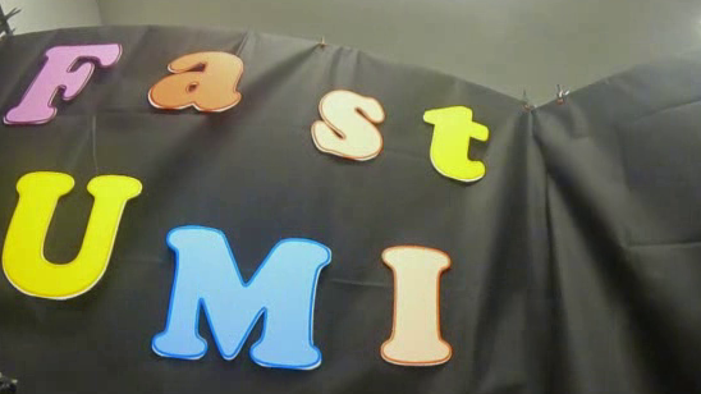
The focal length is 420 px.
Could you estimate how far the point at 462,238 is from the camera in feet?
3.138

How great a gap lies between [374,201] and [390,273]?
7.44 inches

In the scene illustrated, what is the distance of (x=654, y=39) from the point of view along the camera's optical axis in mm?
1173

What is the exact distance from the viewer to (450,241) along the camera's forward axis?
37.15 inches

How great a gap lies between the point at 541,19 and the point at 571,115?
632 mm

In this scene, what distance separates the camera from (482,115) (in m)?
1.203

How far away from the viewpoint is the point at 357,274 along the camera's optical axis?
2.751ft

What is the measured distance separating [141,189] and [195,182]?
0.118 meters

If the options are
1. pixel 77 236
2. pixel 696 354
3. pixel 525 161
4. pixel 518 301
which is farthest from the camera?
pixel 525 161

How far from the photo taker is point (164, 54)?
3.181ft

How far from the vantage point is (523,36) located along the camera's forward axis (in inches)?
56.45

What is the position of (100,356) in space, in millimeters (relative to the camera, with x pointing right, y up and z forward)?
(-491, -300, 631)

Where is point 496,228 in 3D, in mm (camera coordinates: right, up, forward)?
(362, -77, 982)

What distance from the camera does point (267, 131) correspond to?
93.9 centimetres

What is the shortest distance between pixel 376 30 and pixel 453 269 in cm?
93.1

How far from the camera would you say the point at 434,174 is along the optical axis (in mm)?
1022

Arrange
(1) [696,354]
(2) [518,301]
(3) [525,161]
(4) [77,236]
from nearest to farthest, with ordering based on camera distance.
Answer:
(1) [696,354] < (4) [77,236] < (2) [518,301] < (3) [525,161]

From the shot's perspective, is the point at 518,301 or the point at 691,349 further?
the point at 518,301

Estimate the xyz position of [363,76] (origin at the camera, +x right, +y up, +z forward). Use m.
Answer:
(0.029, 0.389, 1.115)

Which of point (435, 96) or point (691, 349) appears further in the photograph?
point (435, 96)

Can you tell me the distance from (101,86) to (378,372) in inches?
40.21

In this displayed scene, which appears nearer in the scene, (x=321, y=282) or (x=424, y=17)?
(x=321, y=282)

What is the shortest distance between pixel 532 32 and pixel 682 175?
39.15 inches
